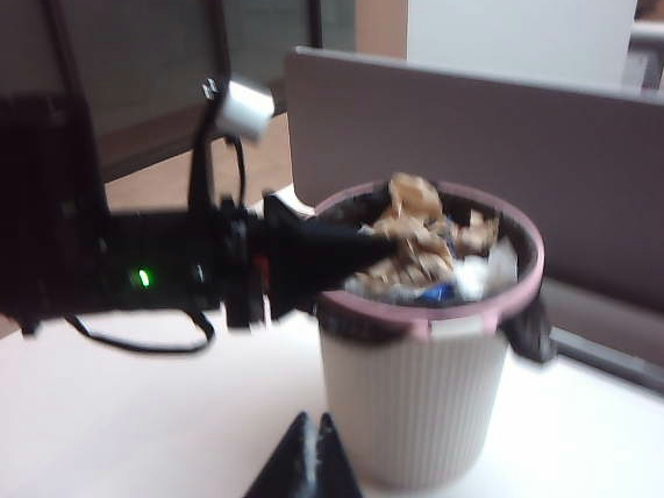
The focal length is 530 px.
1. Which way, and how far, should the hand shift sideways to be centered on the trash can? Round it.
Right by 5cm.
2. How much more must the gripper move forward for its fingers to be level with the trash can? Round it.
About 27cm.
